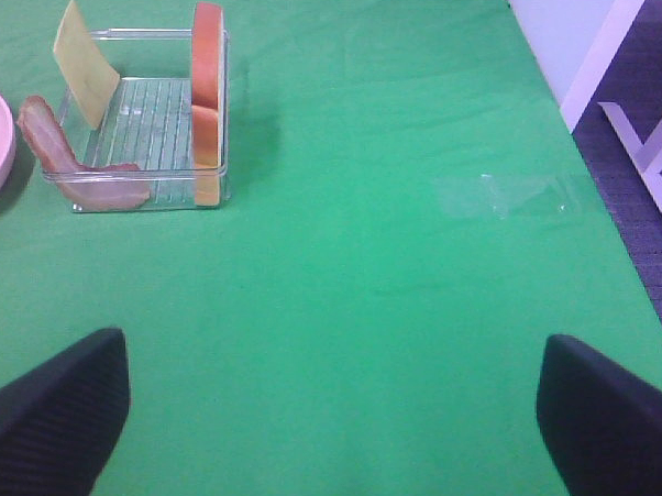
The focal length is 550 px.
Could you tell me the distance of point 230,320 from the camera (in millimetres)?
388

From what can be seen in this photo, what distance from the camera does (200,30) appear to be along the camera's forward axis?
0.372 m

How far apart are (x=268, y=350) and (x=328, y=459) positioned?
0.265ft

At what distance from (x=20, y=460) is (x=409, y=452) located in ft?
0.950

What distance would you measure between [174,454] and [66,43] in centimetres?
32.7

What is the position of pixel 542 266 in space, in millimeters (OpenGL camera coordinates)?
(164, -14, -427)

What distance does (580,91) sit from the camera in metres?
0.568

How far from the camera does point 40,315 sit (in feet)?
1.262

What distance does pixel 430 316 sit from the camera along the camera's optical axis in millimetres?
396

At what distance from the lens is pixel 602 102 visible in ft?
5.539

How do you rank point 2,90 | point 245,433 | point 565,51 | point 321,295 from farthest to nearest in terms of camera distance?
point 565,51, point 2,90, point 321,295, point 245,433

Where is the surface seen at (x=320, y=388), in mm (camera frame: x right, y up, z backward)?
(-7, -91, -361)

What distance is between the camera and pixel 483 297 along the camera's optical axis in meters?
0.407

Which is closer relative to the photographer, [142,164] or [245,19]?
[142,164]

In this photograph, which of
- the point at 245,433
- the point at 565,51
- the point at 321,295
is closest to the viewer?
the point at 245,433

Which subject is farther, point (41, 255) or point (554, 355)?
point (41, 255)

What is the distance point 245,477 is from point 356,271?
0.162 metres

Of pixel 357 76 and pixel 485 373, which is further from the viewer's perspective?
pixel 357 76

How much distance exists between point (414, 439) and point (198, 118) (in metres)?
0.253

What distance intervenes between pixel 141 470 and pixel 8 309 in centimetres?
15.2

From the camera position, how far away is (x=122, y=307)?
39.1cm

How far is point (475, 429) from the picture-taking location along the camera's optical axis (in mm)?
349

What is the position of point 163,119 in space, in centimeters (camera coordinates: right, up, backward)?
(-15.4, 11.8, -50.6)
